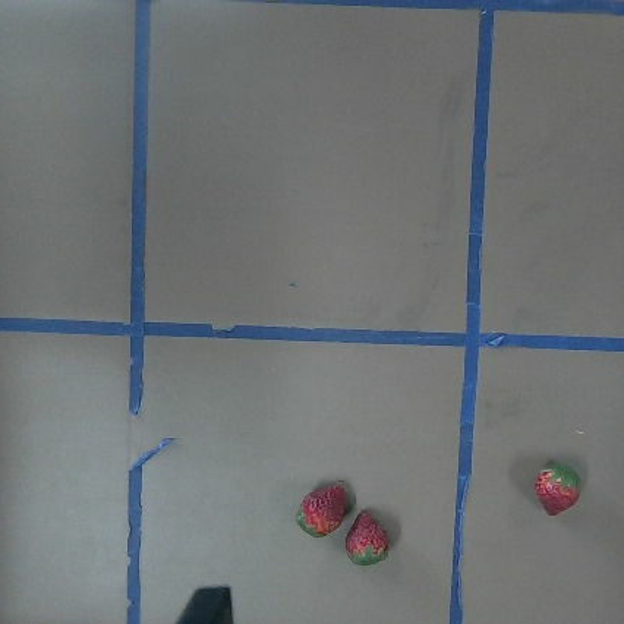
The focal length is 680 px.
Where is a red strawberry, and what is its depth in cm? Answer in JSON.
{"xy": [368, 541], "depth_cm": 48.4}
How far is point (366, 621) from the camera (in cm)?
51.3
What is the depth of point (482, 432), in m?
0.504
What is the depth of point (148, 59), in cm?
48.2
